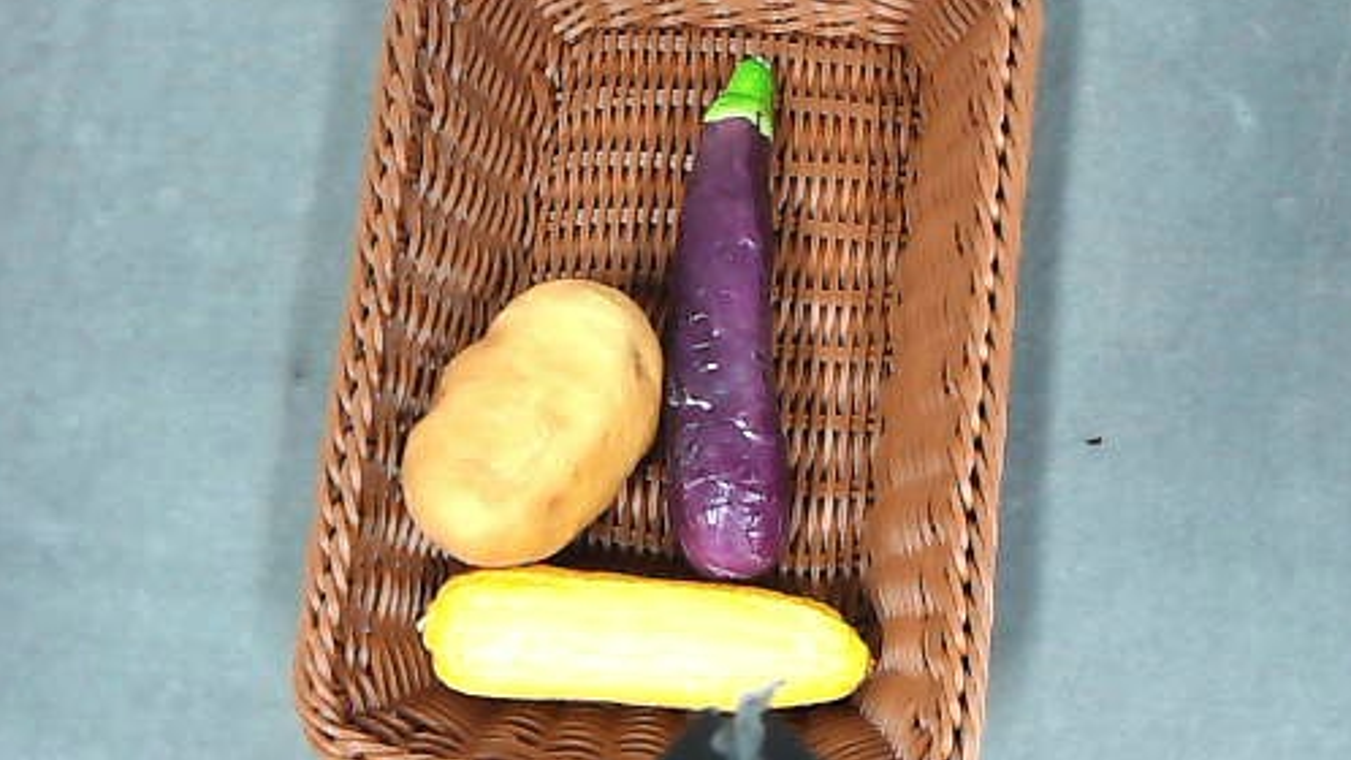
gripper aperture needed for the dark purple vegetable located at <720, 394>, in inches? 1.2 inches
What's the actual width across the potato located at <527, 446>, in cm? The potato located at <527, 446>: about 6.2 centimeters.
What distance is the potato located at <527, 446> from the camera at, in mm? Close to 349 millimeters.
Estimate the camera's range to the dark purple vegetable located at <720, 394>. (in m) 0.362 meters.
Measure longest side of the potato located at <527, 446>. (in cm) Around 9.0 centimeters long.
